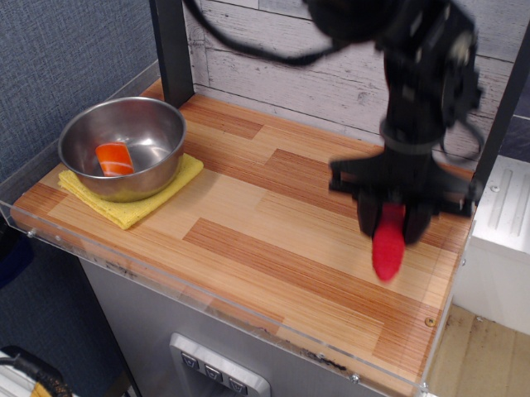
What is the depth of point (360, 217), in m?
0.381
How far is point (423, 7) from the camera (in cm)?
23.1
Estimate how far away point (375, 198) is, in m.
0.364
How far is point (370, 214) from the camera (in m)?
0.374
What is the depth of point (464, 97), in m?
0.290
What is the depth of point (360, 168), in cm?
35.9
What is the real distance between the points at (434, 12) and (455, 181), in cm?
14.9
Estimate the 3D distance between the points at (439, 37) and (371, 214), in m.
0.162
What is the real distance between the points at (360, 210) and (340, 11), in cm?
19.7
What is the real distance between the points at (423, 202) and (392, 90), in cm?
9.4
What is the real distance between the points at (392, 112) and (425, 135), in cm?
2.5
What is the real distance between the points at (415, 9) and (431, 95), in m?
0.072
